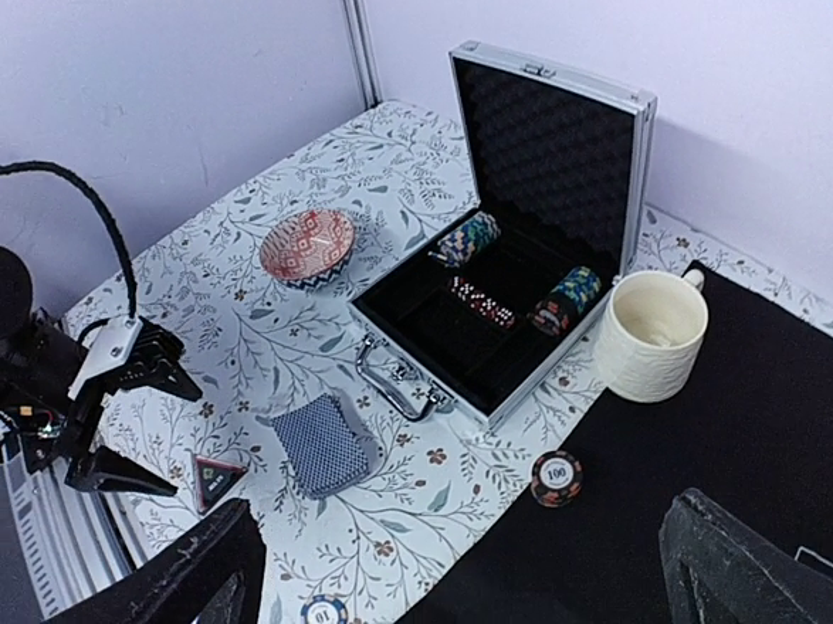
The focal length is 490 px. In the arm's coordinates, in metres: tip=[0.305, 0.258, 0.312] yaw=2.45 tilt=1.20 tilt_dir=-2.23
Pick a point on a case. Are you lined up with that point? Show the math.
Case: pixel (559, 135)
Spot straight below the gripper: (500, 614)
Gap right in the picture ≈ 0.085 m
Gap up in the picture ≈ 0.351 m
Picture right, in the arm's axes = (cos(yaw), sin(yaw)) = (cos(2.45), sin(2.45)) = (-0.770, 0.638)
Picture up, in the arm's axes = (-sin(yaw), cos(yaw)) = (-0.638, -0.770)
Move = gap right * picture right + gap up * picture up = 0.085 * (-0.770, 0.638) + 0.351 * (-0.638, -0.770) = (-0.289, -0.216) m
Target = tip + move = (0.305, 0.258) + (-0.289, -0.216) = (0.016, 0.042) m
Distance to move = sqrt((-0.289)^2 + (-0.216)^2) = 0.361 m
Lined up (within 0.02 m)? 0.361 >= 0.02, so no
